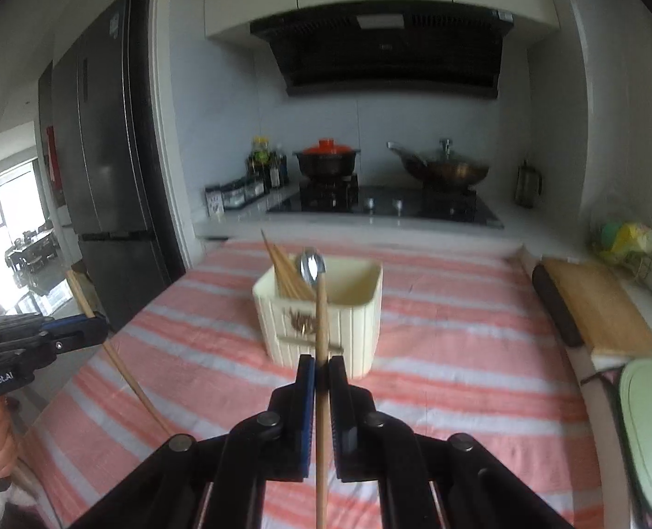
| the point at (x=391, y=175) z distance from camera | 119.8cm |
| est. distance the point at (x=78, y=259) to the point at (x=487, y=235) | 241.5cm |
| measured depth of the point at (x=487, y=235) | 67.4cm |
